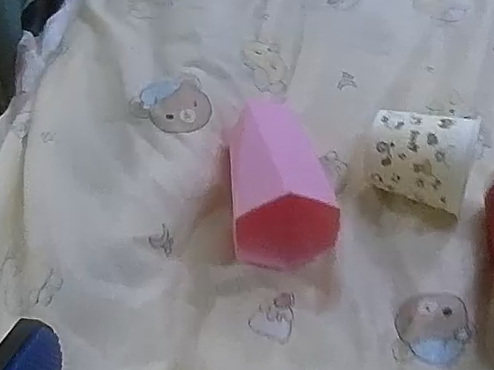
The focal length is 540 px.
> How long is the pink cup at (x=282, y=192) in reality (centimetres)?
approximately 11.0 cm
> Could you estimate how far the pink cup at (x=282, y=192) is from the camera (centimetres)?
approximately 29.5 cm
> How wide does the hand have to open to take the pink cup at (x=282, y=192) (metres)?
approximately 0.057 m
